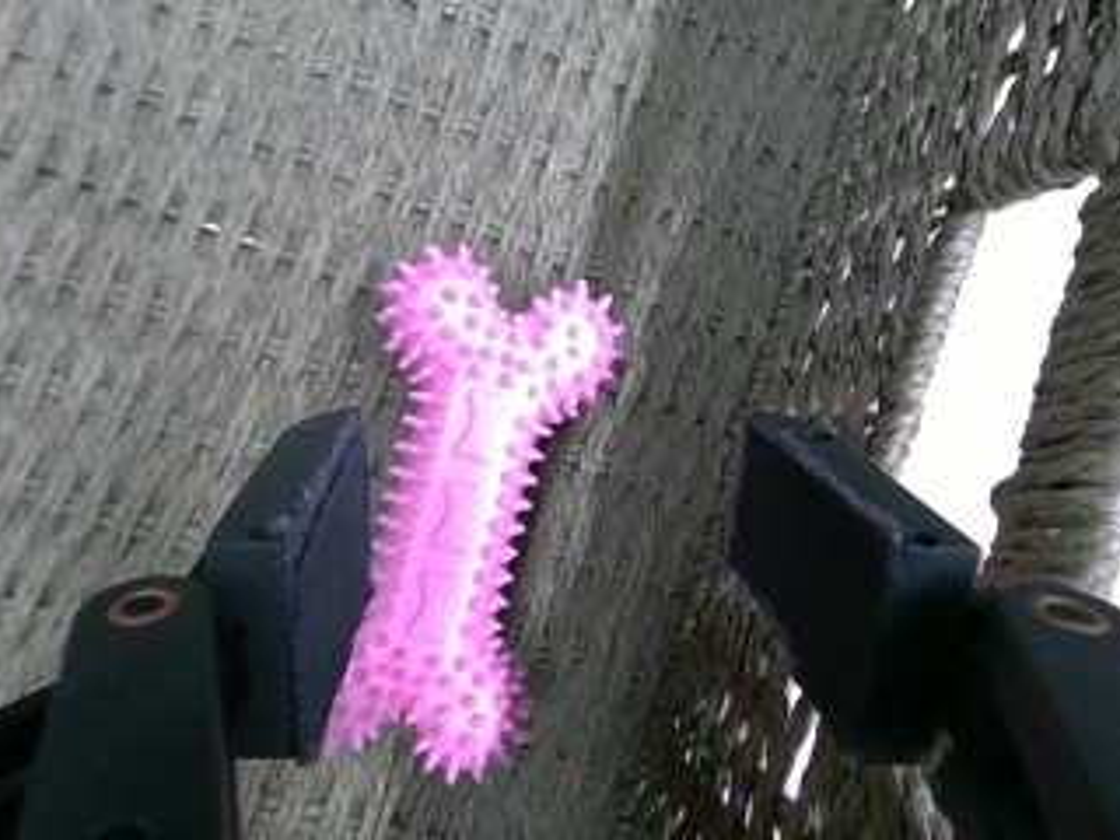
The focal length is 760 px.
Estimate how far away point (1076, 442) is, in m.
0.095
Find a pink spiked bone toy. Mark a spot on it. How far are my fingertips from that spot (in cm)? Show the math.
Where the fingertips would meet: at (551, 471), depth ≈ 11.4 cm
Pink spiked bone toy: at (505, 372), depth ≈ 17.0 cm
Ahead = object depth - fingertip depth = 17.0 - 11.4 = 5.6 cm
Right of the fingertips ≈ -0.5 cm
Down from the fingertips ≈ -1.8 cm
Distance = sqrt(ahead^2 + right^2 + down^2) = sqrt(5.6^2 + (-0.5)^2 + (-1.8)^2) = 5.9 cm
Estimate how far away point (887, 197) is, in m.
0.168
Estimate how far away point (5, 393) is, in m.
0.185
